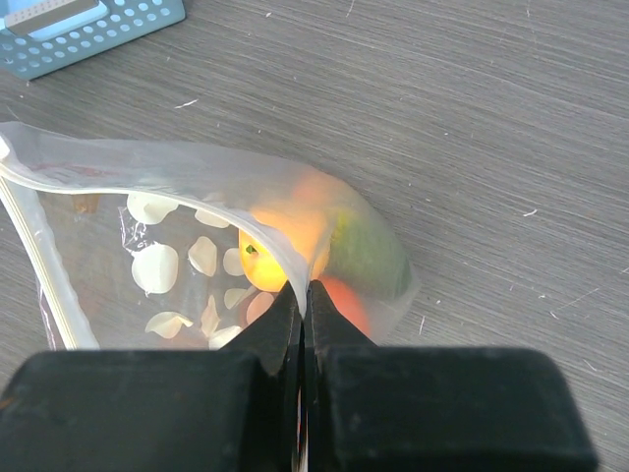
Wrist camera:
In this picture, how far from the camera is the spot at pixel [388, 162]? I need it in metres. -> Around 0.359 m
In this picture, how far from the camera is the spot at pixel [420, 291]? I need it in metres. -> Around 0.343 m
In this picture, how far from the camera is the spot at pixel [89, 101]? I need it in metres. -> Around 0.405 m
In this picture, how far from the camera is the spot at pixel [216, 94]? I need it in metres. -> Around 0.388 m
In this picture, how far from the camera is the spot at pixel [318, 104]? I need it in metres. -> Around 0.374 m
